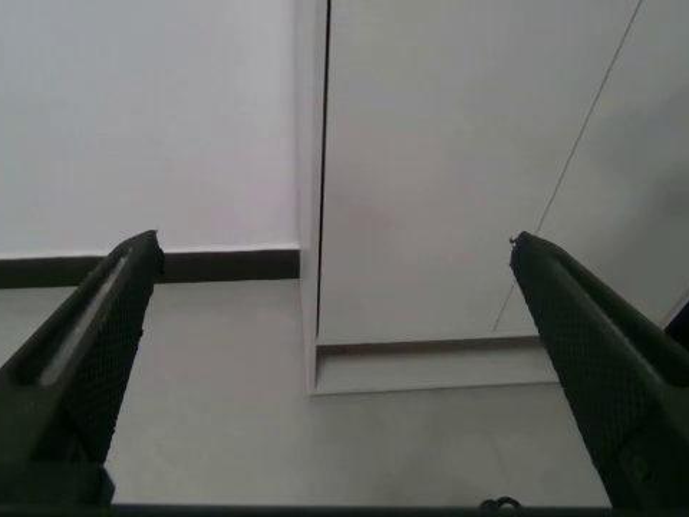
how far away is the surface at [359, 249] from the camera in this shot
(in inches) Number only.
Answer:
22.9
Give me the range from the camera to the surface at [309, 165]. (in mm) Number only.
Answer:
505
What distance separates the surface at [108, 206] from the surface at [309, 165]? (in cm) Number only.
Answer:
50.2
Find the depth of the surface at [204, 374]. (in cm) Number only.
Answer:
80.9
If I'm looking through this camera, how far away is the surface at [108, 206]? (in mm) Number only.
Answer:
818
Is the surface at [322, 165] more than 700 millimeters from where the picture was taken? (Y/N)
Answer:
N
